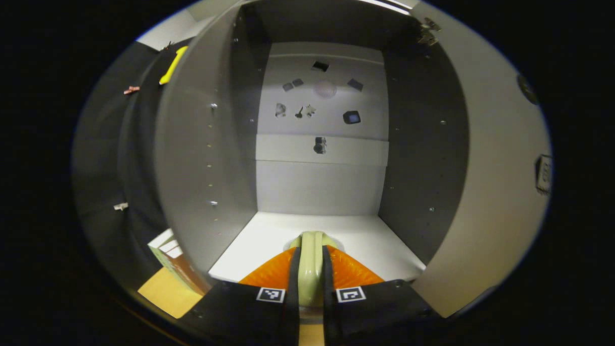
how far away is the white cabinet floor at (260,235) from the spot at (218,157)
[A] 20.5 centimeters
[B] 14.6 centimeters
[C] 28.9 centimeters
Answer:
A
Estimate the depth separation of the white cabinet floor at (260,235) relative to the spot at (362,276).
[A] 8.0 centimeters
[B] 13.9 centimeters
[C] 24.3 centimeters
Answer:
C
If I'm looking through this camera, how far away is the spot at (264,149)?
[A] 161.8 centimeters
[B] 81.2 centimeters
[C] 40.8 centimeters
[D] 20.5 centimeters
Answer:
C
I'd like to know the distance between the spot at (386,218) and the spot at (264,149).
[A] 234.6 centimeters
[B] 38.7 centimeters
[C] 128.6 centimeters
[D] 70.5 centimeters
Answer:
B
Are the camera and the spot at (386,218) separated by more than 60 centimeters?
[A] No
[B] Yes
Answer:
A
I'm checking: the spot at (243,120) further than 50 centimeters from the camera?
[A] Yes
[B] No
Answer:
B
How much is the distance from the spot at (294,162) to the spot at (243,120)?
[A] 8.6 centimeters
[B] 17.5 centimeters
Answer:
B
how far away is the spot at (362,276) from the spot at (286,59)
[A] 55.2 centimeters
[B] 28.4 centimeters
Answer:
A
